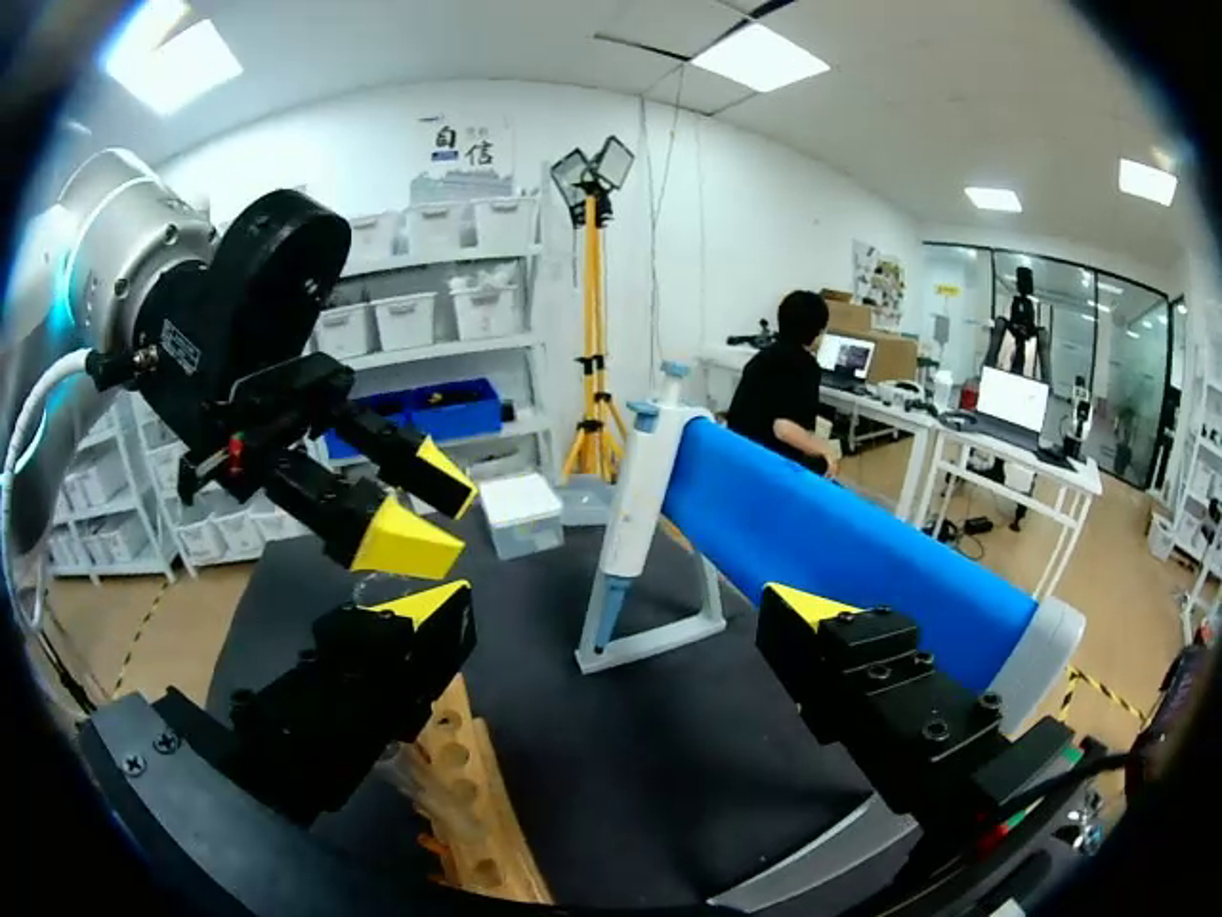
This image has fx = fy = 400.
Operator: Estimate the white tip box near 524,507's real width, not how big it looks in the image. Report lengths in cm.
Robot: 10.5
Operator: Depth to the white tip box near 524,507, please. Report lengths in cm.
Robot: 55.8
